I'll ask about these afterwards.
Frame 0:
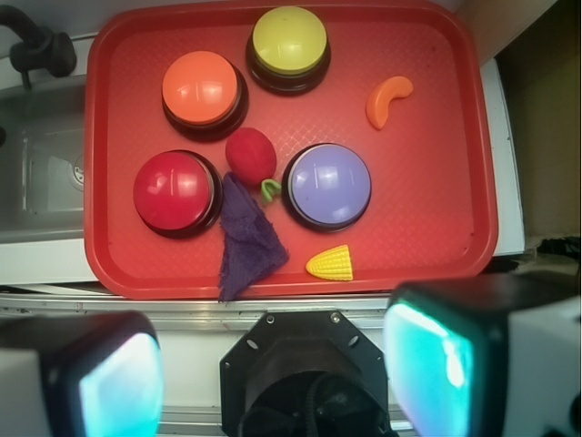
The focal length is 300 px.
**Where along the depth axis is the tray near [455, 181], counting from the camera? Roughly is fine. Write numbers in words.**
thirty-one centimetres

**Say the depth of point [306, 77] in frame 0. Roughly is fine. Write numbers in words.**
twenty-nine centimetres

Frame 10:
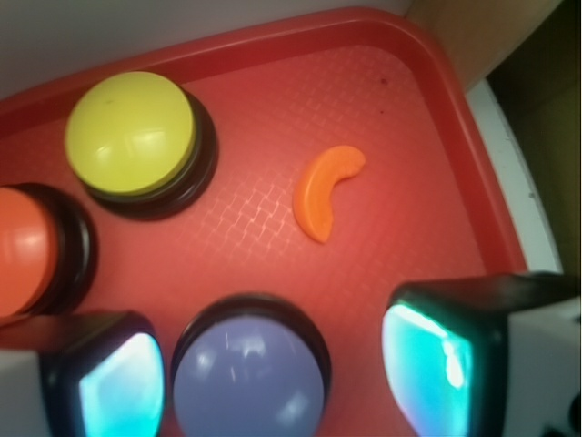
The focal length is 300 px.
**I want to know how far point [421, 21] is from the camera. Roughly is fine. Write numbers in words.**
nineteen centimetres

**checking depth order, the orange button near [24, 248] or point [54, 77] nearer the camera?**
the orange button near [24, 248]

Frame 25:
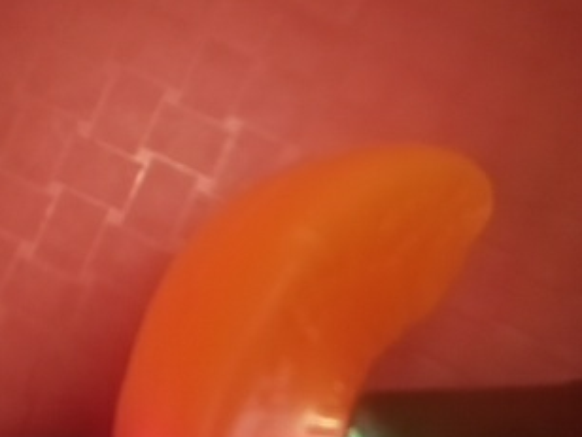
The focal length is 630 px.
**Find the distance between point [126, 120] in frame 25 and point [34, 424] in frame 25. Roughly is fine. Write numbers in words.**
four centimetres

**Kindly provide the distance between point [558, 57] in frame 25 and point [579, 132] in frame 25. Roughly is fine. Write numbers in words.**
one centimetre

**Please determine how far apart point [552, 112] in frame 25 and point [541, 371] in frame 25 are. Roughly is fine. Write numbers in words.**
three centimetres

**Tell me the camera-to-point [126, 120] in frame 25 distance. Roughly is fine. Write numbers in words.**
eight centimetres

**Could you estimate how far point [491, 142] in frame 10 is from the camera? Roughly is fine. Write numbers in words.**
twenty centimetres

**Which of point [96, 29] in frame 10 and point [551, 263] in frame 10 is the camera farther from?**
point [551, 263] in frame 10

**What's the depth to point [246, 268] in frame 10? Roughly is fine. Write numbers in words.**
eighteen centimetres

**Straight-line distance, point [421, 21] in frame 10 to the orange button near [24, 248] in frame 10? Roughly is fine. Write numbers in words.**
twenty-eight centimetres

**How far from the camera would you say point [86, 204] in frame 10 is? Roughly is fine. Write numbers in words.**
eighteen centimetres

